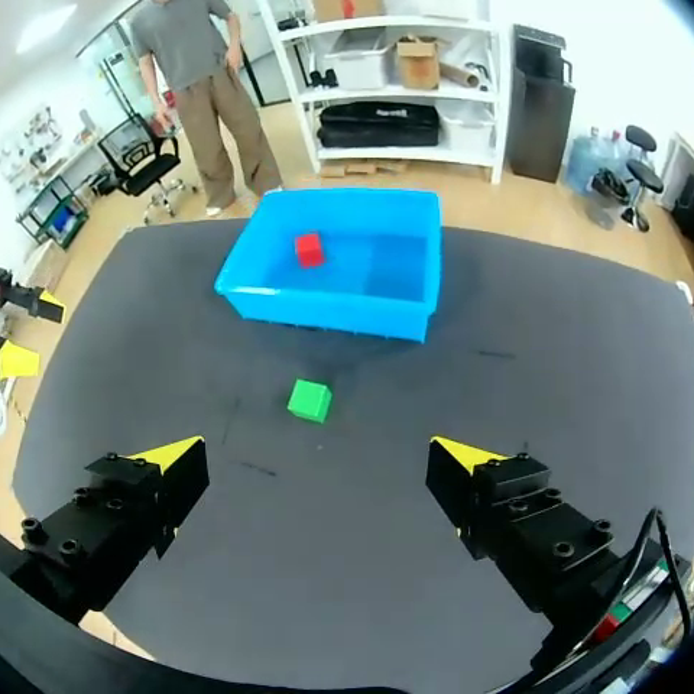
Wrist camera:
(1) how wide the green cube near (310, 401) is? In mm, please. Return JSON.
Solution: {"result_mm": 36}
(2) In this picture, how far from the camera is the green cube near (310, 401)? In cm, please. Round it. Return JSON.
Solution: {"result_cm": 28}
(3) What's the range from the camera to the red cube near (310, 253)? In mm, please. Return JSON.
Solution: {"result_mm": 367}
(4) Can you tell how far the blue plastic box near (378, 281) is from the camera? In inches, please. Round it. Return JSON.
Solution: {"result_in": 14}
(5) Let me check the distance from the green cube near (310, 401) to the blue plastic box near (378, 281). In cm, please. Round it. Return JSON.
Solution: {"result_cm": 17}
